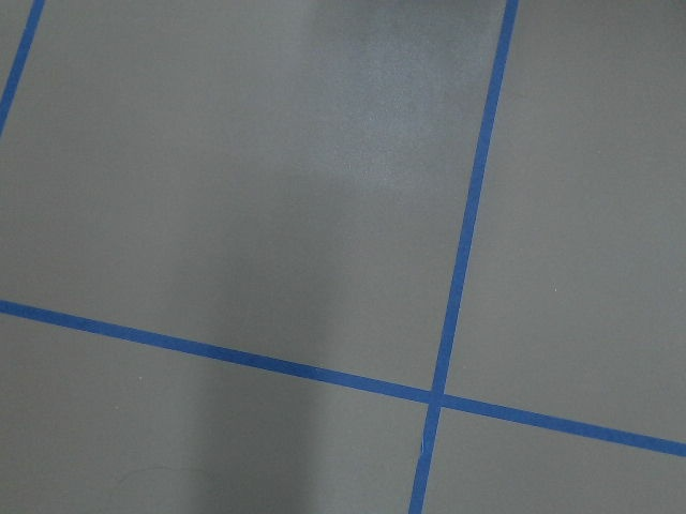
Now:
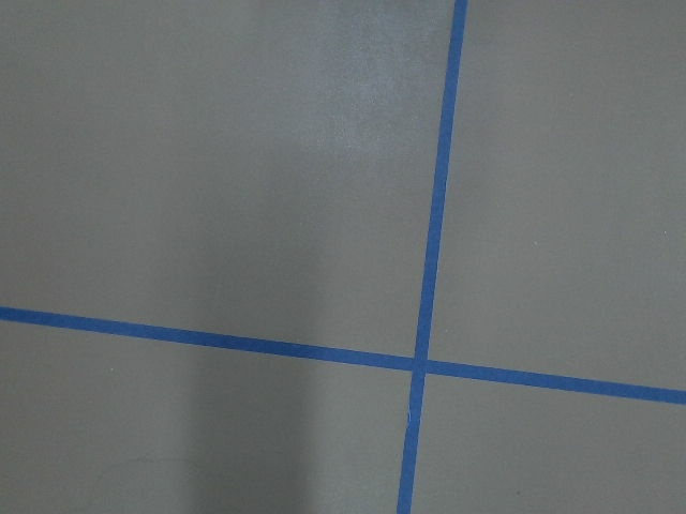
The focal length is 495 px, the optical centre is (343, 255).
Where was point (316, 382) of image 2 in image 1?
[335, 407]
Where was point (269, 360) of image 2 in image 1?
[291, 381]
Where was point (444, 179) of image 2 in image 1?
[472, 222]
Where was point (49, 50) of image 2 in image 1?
[109, 69]
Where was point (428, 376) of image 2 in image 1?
[443, 410]
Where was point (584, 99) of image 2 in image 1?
[610, 157]
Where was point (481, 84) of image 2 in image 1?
[514, 135]
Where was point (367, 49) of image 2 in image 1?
[408, 94]
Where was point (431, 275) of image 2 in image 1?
[453, 313]
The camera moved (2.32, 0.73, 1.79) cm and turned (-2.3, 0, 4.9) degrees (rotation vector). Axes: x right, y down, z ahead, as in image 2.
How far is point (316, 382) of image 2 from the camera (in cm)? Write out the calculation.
Same point in image 1: (335, 407)
Lens distortion: small
Without the rotation = (335, 407) rotated by (2.3, 0, -4.9) degrees = (347, 386)
Parallax in x = 347 − 316 = 31 px
Pixels from centre = 347 − 343 = 4 px
Depth = (focal length × move right − pixels from centre × move ahead) ÷ parallax = (495 × 2.32 − 4 × 1.79) ÷ 31 = (1148.4 − 7.16) ÷ 31 = 1141.24 ÷ 31 = 36.8 cm
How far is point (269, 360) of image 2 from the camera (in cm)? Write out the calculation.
Same point in image 1: (291, 381)
Lens distortion: small
Without the rotation = (291, 381) rotated by (2.3, 0, -4.9) degrees = (301, 364)
Parallax in x = 301 − 269 = 32 px
Pixels from centre = 301 − 343 = -42 px
Depth = (focal length × move right − pixels from centre × move ahead) ÷ parallax = (495 × 2.32 − (-42) × 1.79) ÷ 32 = (1148.4 − (-75.18)) ÷ 32 = 1223.58 ÷ 32 = 38.2 cm
